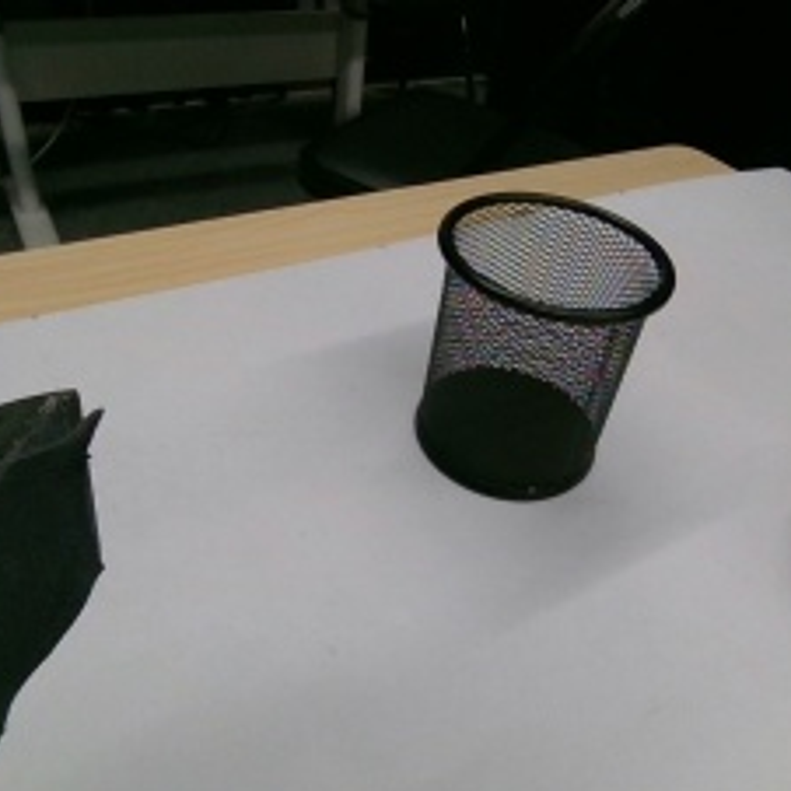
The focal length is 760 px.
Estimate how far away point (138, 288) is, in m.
0.429
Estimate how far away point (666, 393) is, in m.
0.390
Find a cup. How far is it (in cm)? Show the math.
Position in the image: (561, 278)
Edges: (456, 477), (581, 204)
Size in the image = sqrt((581 - 456)**2 + (477 - 204)**2) = 300 px
Real size ~ 12.6 cm
Distance = focal length * real size / size in the image = 760 * 12.6 / 300 = 31.9 cm
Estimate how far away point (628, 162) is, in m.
0.650
